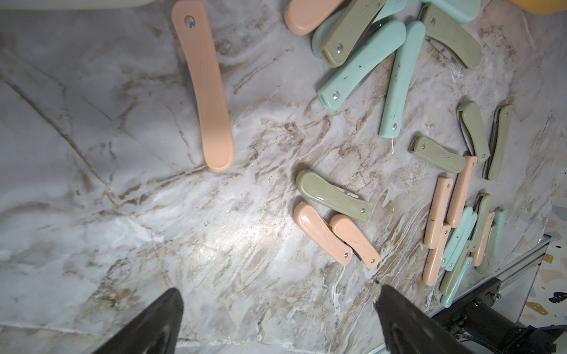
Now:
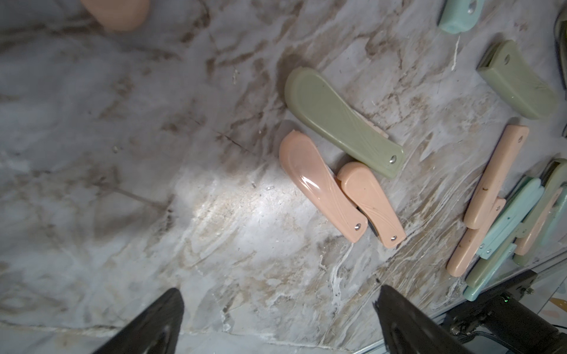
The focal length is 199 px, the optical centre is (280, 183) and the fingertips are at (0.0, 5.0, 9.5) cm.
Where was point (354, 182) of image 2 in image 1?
[340, 227]
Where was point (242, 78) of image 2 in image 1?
[272, 178]
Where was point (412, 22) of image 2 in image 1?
[363, 136]
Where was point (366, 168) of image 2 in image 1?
[347, 217]
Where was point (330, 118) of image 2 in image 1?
[322, 193]
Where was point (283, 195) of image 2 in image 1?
[296, 239]
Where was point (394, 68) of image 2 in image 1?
[357, 159]
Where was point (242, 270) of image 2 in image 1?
[271, 292]
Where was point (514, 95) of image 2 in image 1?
[435, 163]
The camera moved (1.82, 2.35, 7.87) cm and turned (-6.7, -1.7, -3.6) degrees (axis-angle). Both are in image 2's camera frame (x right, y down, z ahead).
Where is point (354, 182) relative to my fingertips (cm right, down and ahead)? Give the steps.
Same point in image 1: (340, 227)
Lens distortion: small, but non-square pixels can throw off triangulation
Depth by eye ~ 13.3 cm
Right of the camera = (x - centre x) * depth / focal length = (354 - 280) * 13.3 / 199 = 4.9 cm
Down from the camera = (y - centre y) * depth / focal length = (182 - 183) * 13.3 / 199 = -0.1 cm
From the fingertips = (right, down, depth) - fingertips = (4.9, -0.1, 13.3) - (0.0, 5.0, 9.5) = (4.9, -5.1, 3.8) cm
Between the fingers? no
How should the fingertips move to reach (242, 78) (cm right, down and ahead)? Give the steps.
Same point in image 1: (272, 178)
Lens distortion: small
With the camera's turn undone = (272, 178) rotated by (6.7, 1.7, 3.6) degrees = (279, 154)
Shift in y = 154 - 78 = 76 px
Pixels from centre = 154 - 183 = -29 px
Depth = (focal length * move down - pixels from centre * move ahead) / shift = (199 * 2.35 - (-29) * 7.87) / 76 = (467.65 - (-228.23)) / 76 = 695.88 / 76 = 9.2 cm
Right of the camera ~ -1.7 cm
Down from the camera ~ -4.5 cm
From the fingertips = (right, down, depth) - fingertips = (-1.7, -4.5, 9.2) - (0.0, 5.0, 9.5) = (-1.7, -9.5, -0.3) cm
Between the fingers? no
